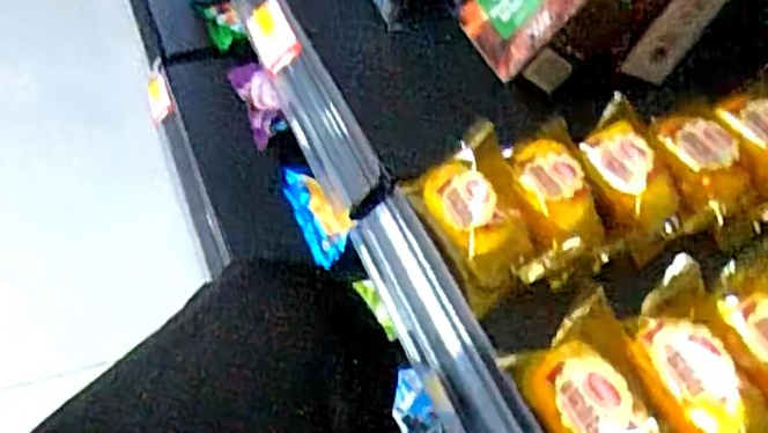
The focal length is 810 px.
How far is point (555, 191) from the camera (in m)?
0.491
